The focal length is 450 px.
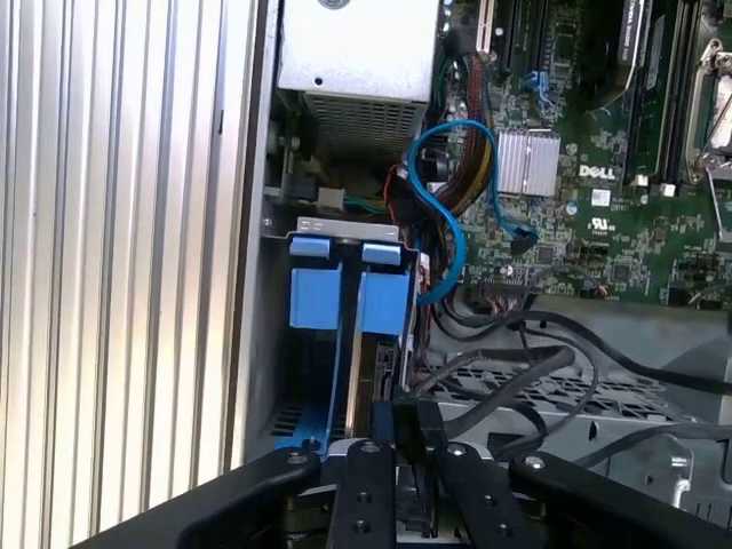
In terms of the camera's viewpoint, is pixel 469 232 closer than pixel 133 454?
Yes

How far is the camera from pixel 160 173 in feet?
1.151

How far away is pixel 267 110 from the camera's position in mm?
179

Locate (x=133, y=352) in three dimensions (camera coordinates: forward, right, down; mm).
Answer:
(363, -189, 59)

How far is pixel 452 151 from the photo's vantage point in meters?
0.324

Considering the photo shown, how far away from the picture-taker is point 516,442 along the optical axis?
25.4 centimetres

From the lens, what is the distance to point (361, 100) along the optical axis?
185 millimetres

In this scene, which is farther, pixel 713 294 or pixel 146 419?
pixel 146 419

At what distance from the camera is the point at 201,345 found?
363 mm

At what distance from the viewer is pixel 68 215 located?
35.2cm

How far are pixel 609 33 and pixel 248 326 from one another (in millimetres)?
265

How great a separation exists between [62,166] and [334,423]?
0.296 metres

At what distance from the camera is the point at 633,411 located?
0.272 meters

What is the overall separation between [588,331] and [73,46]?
448 mm

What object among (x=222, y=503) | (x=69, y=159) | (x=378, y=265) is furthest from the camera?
(x=69, y=159)

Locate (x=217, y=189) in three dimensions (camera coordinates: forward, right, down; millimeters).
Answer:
(353, -117, -71)

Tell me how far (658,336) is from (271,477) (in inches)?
13.62

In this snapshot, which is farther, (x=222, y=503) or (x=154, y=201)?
(x=154, y=201)

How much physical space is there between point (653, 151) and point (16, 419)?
0.520 metres

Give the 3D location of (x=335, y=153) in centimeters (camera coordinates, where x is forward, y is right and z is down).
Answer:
(30.1, -2.1, -8.4)

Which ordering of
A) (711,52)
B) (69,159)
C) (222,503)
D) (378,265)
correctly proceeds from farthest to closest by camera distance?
1. (69,159)
2. (711,52)
3. (378,265)
4. (222,503)

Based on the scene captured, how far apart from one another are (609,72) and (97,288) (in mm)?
390

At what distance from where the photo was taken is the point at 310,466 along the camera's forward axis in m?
0.106
